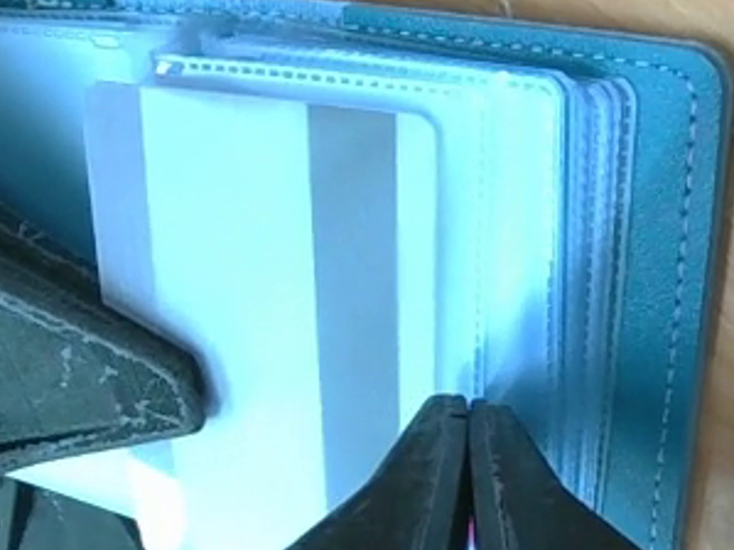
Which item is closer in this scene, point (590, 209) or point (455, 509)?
point (455, 509)

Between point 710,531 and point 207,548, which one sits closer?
point 710,531

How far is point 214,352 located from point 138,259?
0.019 metres

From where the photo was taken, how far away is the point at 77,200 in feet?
0.593

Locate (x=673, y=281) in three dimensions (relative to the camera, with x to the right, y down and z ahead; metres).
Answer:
(0.039, 0.001, 0.130)

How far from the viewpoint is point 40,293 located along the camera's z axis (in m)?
0.165

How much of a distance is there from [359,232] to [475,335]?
0.022m

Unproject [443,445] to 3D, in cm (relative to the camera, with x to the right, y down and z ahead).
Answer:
(0.9, 1.9, 11.9)

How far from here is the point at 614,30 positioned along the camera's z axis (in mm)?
132

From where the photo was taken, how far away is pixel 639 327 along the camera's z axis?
0.442 feet

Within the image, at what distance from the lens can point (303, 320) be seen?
0.158 metres

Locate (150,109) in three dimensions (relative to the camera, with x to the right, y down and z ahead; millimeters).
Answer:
(-31, -24, 159)

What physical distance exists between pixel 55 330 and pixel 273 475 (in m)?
0.041

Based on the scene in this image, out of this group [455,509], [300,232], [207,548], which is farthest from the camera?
[207,548]

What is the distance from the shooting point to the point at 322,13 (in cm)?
15.7

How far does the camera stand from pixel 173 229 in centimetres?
16.3

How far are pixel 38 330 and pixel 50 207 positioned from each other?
2.7cm

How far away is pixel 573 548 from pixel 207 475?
0.102m

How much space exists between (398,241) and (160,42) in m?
0.050

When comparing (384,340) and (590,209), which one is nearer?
(590,209)

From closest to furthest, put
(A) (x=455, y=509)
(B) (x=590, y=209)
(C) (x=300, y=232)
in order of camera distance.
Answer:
(A) (x=455, y=509) → (B) (x=590, y=209) → (C) (x=300, y=232)

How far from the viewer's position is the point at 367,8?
0.153 meters

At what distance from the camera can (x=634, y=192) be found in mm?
130
